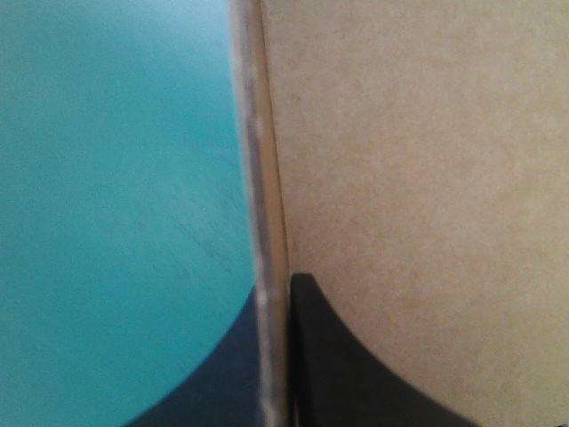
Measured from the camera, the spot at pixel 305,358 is 3.1 in away.
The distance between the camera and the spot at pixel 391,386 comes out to 2.7 in.
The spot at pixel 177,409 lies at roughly 2.5 in from the camera.
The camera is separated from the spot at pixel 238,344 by 3.2 in.
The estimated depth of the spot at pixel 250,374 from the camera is 2.9 in.
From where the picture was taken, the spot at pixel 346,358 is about 3.0 in away.
